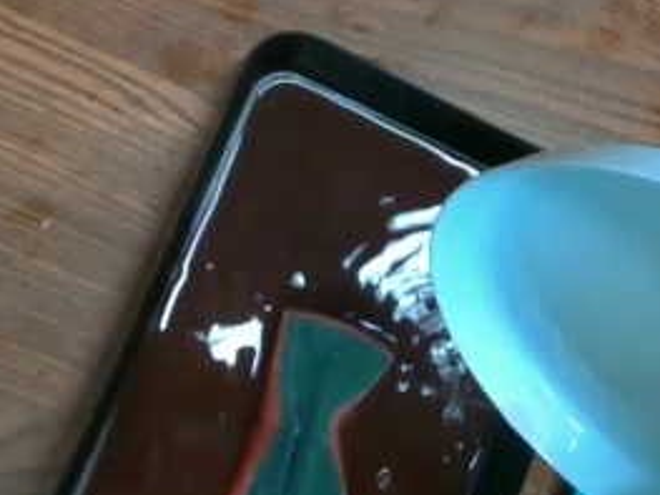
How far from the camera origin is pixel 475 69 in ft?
1.344

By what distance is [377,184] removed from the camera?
0.392 meters

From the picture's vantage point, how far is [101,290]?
1.210 ft

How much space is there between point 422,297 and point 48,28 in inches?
8.21

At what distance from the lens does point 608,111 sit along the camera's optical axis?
421 mm

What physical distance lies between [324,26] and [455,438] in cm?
20.8

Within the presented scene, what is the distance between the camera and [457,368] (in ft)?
1.286

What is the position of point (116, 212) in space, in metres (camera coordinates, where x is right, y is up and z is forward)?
(-0.095, 0.015, 0.373)

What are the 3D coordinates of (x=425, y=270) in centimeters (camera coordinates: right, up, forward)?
(4.7, -1.1, 39.2)

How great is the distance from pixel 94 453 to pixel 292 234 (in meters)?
0.130

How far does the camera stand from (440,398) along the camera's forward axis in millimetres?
390

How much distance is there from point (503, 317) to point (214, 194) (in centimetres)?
16.1

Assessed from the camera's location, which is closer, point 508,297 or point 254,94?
point 508,297

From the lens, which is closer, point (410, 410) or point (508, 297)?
point (508, 297)

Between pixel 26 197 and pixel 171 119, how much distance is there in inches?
2.84

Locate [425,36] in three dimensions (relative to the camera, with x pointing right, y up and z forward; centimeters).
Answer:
(4.8, 10.4, 40.6)

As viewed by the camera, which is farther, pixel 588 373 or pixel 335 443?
pixel 335 443

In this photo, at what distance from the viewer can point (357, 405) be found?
1.253ft

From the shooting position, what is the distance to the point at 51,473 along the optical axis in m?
0.359

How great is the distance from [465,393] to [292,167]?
0.448ft

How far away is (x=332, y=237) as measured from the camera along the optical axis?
386mm
